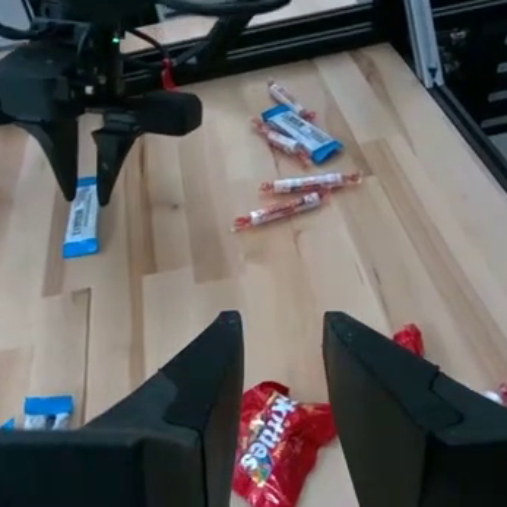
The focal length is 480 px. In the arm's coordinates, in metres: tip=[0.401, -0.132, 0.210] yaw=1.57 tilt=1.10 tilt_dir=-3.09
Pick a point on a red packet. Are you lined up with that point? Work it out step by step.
Red packet: at (272, 437)
Spot straight below the gripper: below the picture
Error right in the picture ~ -0.014 m
Error up in the picture ~ 0.050 m
Picture right, in the arm's axes = (cos(yaw), sin(yaw)) = (cos(1.57), sin(1.57)) = (0.001, 1.000)
Picture up, in the arm's axes = (-sin(yaw), cos(yaw)) = (-1.000, 0.001)
Move = error right * picture right + error up * picture up = -0.014 * (0.001, 1.000) + 0.050 * (-1.000, 0.001) = (-0.050, -0.014) m
Target = tip + move = (0.401, -0.132) + (-0.050, -0.014) = (0.351, -0.146) m
Length of the move = sqrt((-0.050)**2 + (-0.014)**2) = 0.052 m
Lined up (within 0.02 m)? 0.052 >= 0.02, so no
